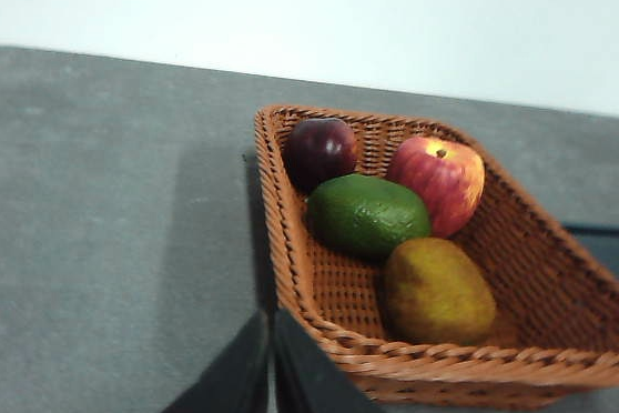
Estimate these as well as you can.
Q: Find the gripper displacement, left-right and up-down in the camera view, that aligns it with the wicker basket at (568, 359). I need it in cm.
A: Go 13.0 cm right and 7.2 cm down.
Q: Gripper needs to go left or right to reach the green fruit at (361, 214)?
A: From what I can see, right.
Q: Distance of the red-and-yellow apple at (443, 170) from the gripper fingertips? I need it in cm.
A: About 26.5 cm.
Q: Work out how far the gripper fingertips are from the dark red fruit at (322, 147). I need it in cm.
A: I estimate 28.4 cm.
Q: Along the approach direction, how far must the gripper still advance to reach the green fruit at (361, 214)? I need it in cm.
A: It's 19.7 cm.
Q: Forward gap along the tool axis between gripper tips and the wicker basket at (568, 359)? I need it in cm.
A: 8.1 cm along the approach axis.
